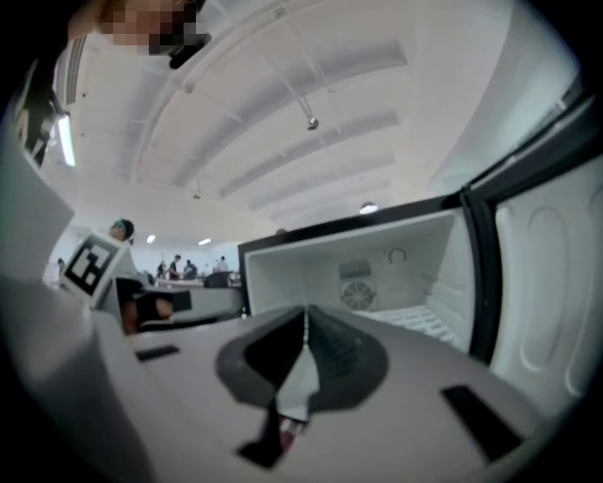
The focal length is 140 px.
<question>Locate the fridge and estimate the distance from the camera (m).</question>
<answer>column 378, row 265, 0.34 m</answer>
